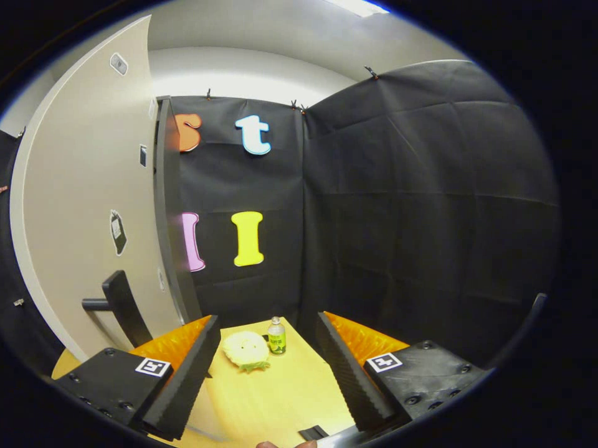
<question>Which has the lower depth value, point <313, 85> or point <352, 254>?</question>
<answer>Point <352, 254>.</answer>
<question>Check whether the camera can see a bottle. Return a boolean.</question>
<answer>True</answer>
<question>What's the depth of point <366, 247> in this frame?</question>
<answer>Roughly 96.3 cm.</answer>
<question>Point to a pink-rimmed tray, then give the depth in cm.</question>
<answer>Pink-rimmed tray not found.</answer>
